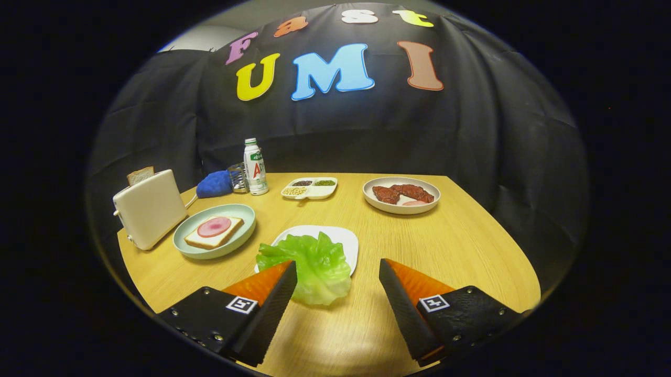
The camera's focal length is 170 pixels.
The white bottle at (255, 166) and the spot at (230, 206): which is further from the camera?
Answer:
The white bottle at (255, 166) sits farther back.
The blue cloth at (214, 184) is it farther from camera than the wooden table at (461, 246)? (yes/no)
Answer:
yes
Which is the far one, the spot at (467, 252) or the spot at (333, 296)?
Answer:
It's the spot at (467, 252).
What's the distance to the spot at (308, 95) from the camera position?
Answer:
Roughly 58.5 cm.
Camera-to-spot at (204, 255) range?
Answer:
Roughly 20.1 cm from the viewpoint.
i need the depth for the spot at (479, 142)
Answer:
Around 45.8 cm.
